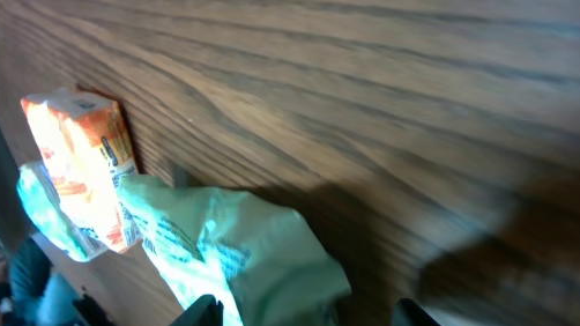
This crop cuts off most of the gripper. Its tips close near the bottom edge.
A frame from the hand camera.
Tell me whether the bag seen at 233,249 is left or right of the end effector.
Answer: Left
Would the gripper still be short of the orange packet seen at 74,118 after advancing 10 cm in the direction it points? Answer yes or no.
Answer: No
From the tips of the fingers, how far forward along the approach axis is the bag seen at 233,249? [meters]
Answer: 0.014 m
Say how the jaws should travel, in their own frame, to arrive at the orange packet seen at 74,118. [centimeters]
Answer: Left 10.3 cm, up 2.9 cm, forward 8.1 cm
